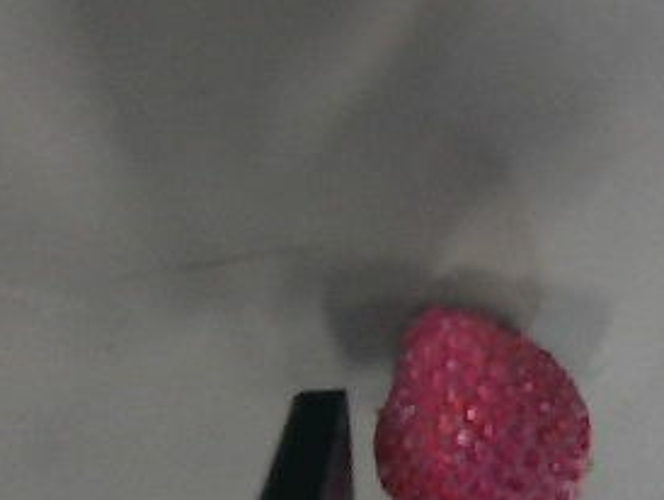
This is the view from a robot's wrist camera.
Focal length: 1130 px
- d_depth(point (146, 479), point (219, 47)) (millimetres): 63
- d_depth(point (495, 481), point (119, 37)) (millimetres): 34
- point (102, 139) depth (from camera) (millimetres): 127
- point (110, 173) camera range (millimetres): 131
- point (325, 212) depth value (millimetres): 140
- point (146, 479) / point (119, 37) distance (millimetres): 86
